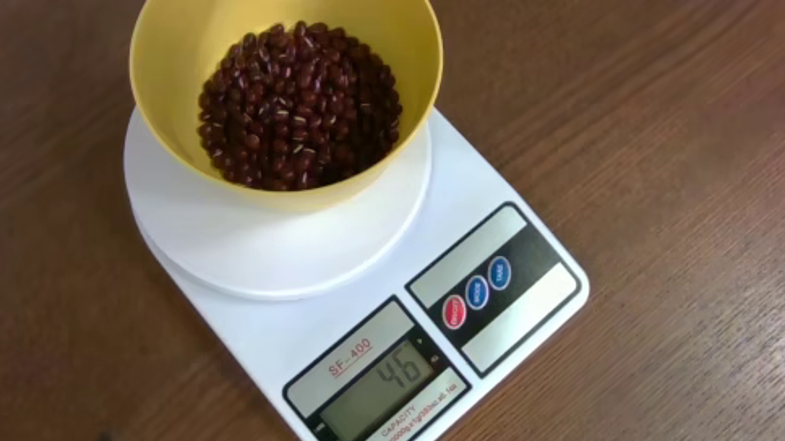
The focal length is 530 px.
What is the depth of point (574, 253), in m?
0.272
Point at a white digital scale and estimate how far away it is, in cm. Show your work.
Pixel: (263, 258)
Edges: (218, 334), (456, 131)
Apparent size = √((456 - 218)² + (334 - 131)²) = 313 px
Actual size ≈ 15.0 cm
Distance from the camera = focal length · actual size / apparent size = 530 · 15.0 / 313 = 25.4 cm
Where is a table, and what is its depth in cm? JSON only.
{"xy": [735, 162], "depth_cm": 28.5}
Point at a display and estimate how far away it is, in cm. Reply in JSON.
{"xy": [401, 376], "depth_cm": 23.9}
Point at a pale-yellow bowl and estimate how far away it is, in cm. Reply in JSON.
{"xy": [166, 98], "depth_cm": 21.7}
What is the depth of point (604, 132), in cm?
28.8
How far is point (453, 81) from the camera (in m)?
0.294
